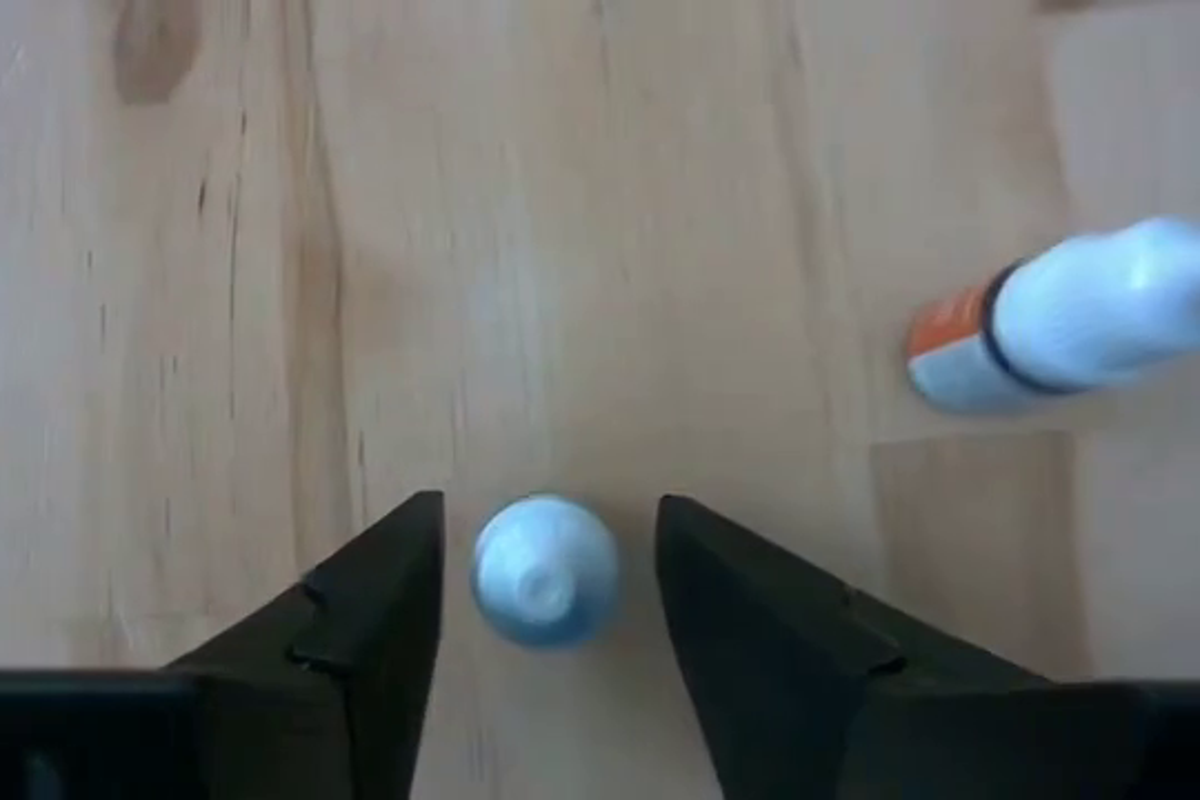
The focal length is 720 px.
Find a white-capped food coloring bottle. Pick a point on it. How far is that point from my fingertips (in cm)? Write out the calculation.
Where the fingertips would meet: at (565, 532), depth: about 11.0 cm
White-capped food coloring bottle: at (545, 565), depth: about 7.5 cm
Forward = object depth - fingertip depth = 7.5 - 11.0 = -3.5 cm
Right of the fingertips: about -0.5 cm
Down from the fingertips: about -0.3 cm
Straight-line distance = sqrt(forward^2 + right^2 + down^2) = sqrt((-3.5)^2 + (-0.5)^2 + (-0.3)^2) = 3.5 cm
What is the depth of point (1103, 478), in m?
0.111
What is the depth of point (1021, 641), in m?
0.109
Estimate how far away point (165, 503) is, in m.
0.123
